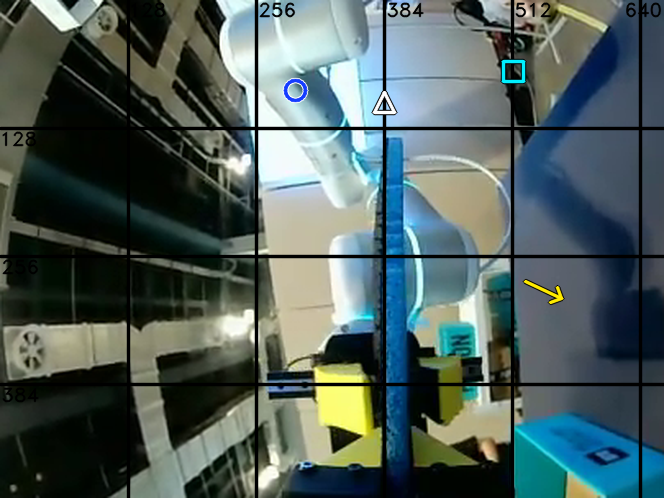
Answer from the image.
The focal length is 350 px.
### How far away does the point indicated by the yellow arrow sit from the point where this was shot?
Roughly 0.60 m from the viewpoint.

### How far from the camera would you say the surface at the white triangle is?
Maybe 2.25 m.

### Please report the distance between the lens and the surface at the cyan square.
Looks like 2.16 m.

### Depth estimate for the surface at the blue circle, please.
About 0.41 m from the camera.

